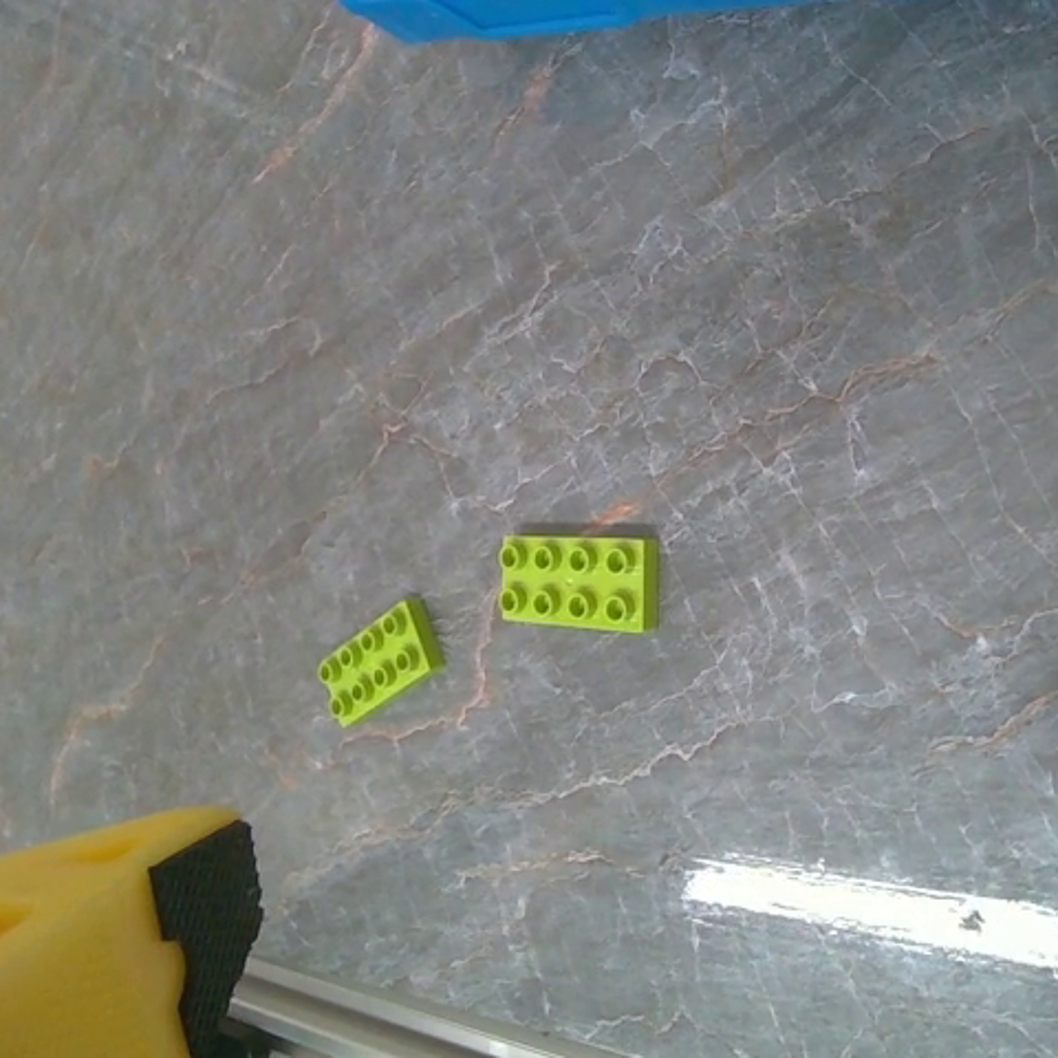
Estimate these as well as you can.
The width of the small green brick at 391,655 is three centimetres.
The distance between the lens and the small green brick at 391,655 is thirty-six centimetres.
